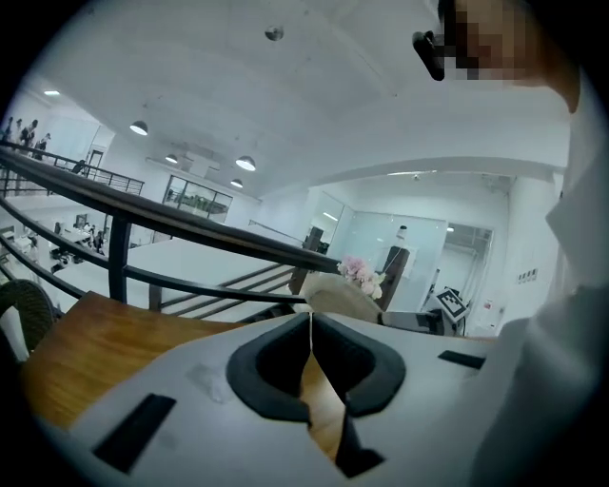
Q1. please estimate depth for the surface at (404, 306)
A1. 2.41 metres

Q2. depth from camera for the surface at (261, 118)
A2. 2.63 metres

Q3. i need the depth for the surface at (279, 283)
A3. 2.16 metres

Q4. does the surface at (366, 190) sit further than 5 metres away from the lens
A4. nope

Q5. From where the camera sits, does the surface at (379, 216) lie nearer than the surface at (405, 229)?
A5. nope

